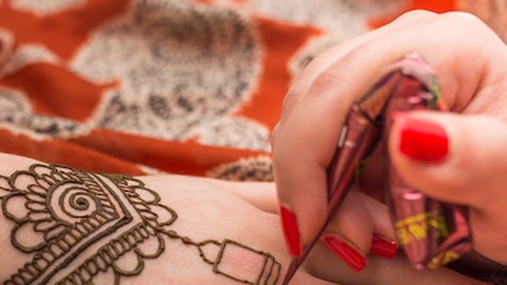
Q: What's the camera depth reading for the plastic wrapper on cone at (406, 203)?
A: 32.0 cm
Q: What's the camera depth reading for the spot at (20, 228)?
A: 38.7 cm
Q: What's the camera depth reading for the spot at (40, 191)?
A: 39.5 cm
